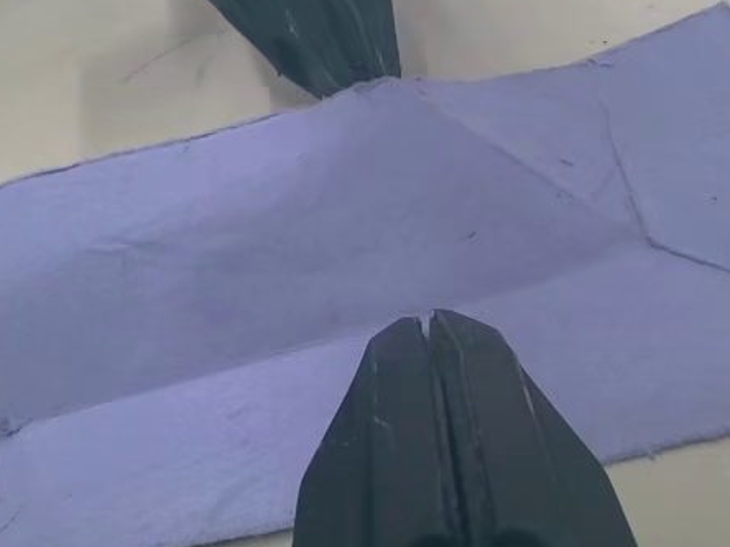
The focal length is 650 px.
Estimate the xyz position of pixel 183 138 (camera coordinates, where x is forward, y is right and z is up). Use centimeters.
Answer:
(14.2, -4.0, 3.0)

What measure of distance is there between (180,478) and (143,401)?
0.01 m

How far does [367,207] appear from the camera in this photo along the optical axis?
0.388 feet

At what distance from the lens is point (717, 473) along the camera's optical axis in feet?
0.27

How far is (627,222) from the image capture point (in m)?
0.11

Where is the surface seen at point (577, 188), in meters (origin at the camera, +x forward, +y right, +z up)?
(0.109, 0.036, 0.015)

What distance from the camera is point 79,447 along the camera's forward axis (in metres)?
0.10

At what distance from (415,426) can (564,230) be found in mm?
54

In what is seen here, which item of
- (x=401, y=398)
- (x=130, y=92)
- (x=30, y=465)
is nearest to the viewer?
(x=401, y=398)

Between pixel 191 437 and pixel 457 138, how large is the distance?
2.63 inches

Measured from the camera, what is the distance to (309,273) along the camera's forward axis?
0.11 meters

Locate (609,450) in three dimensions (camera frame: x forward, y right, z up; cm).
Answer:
(8.6, 3.3, -2.4)

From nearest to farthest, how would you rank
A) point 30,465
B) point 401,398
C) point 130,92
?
point 401,398 → point 30,465 → point 130,92

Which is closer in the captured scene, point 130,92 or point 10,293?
point 10,293

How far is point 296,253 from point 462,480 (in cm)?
6.6

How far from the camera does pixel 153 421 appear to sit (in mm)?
102

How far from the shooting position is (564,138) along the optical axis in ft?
0.37

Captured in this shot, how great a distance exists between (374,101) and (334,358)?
51mm

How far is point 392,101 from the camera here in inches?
4.81

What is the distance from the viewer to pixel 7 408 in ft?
0.35

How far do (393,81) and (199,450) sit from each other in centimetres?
7.5

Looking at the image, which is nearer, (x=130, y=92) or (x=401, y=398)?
(x=401, y=398)
